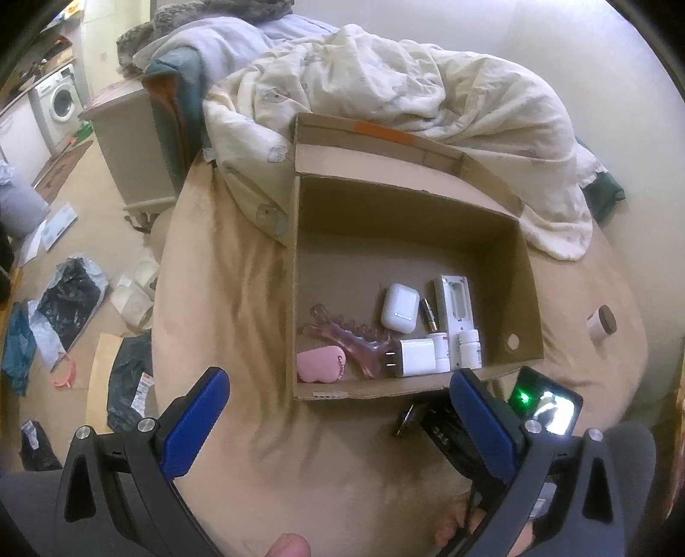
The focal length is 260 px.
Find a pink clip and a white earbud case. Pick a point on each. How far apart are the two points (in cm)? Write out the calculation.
Pink clip: at (347, 339), depth: about 28.6 cm
White earbud case: at (398, 306), depth: about 29.7 cm
Gap across the image: about 6.9 cm
Depth gap = 29.7 - 28.6 = 1.1 cm
Total distance = sqrt(gap across the image^2 + depth gap^2) = sqrt(6.9^2 + 1.1^2) = 7.0 cm
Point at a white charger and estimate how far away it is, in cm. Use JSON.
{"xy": [413, 358], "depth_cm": 27.7}
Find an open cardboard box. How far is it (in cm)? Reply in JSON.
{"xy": [527, 274], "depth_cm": 27.1}
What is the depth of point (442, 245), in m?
0.358
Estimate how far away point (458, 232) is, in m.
0.319
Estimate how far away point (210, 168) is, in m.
0.391
